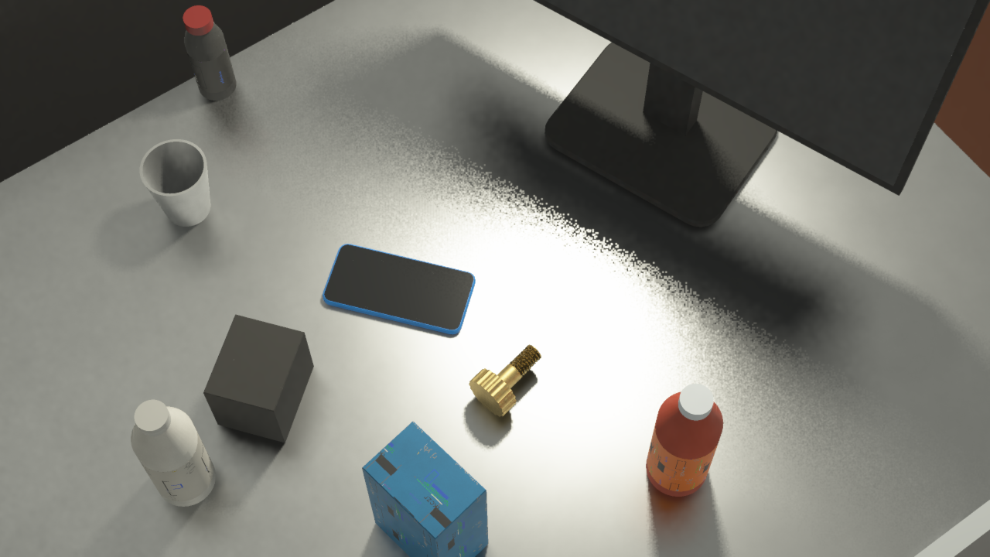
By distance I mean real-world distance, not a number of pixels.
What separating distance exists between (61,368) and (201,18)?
1.293ft

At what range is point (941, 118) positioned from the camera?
100.71 inches

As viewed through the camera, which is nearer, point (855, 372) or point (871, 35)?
point (871, 35)

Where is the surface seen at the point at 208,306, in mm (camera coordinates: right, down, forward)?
(-299, 29, 1535)

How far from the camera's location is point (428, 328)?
4.983 ft

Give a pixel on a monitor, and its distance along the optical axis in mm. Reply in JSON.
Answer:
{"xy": [766, 69], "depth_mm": 1425}

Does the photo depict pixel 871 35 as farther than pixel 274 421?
No

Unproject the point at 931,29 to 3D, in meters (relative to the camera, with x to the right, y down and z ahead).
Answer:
(0.371, -0.211, 1.250)

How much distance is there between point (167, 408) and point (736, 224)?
0.630 metres

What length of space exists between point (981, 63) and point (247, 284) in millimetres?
1596

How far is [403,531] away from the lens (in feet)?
4.406

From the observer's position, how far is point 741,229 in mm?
1574

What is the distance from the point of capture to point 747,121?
162.6 centimetres

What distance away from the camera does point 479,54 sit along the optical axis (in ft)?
5.523

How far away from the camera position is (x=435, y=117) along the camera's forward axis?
164.4cm

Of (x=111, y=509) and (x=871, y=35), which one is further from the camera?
(x=111, y=509)

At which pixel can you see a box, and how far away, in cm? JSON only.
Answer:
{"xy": [259, 378], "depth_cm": 140.7}

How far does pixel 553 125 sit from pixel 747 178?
22.0 centimetres

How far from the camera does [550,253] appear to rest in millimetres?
1562
